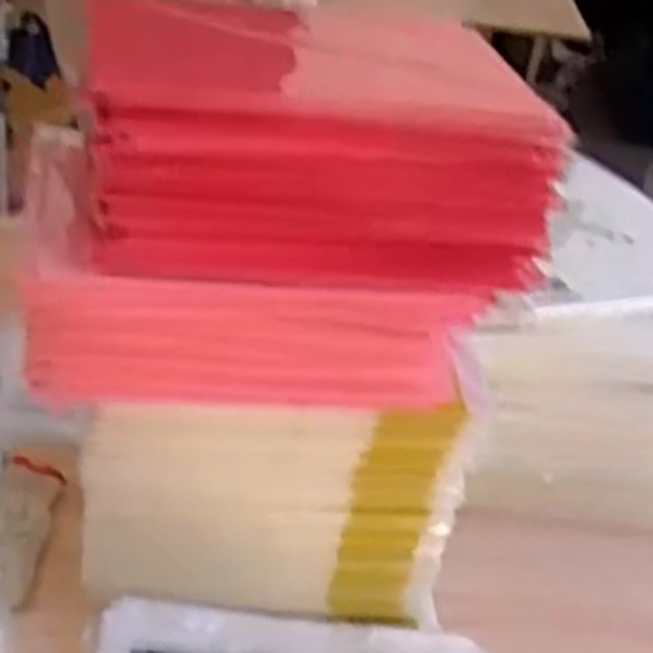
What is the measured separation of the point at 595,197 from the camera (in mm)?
1262

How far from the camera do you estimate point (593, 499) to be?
43.06 inches

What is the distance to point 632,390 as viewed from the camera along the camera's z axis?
109.3cm

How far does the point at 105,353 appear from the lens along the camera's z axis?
2.511 feet

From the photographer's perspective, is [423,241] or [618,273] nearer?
[423,241]

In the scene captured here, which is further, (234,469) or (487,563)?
(487,563)

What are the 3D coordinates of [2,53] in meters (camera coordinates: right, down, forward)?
(-0.774, -0.650, 2.561)

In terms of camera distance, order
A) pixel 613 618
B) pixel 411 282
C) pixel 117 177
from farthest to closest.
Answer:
pixel 613 618
pixel 411 282
pixel 117 177

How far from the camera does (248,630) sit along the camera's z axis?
34.76 inches

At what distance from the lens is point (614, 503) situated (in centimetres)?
109.3

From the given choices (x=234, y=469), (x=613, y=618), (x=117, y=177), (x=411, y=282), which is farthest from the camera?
(x=613, y=618)

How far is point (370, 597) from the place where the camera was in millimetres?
899

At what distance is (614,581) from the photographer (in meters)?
1.080

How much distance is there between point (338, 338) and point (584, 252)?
18.69 inches

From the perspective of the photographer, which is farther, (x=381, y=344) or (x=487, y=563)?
(x=487, y=563)

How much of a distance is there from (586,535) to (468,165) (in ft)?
1.777

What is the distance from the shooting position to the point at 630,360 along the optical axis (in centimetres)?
109.3

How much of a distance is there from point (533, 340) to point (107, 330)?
493 mm

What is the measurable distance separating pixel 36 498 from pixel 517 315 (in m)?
0.490

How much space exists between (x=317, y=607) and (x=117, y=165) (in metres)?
0.441

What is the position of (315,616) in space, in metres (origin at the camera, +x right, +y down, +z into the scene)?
(-0.009, 0.252, 0.909)

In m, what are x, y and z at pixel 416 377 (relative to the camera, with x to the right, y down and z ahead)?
(0.066, 0.038, 0.791)

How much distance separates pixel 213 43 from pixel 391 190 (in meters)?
0.151
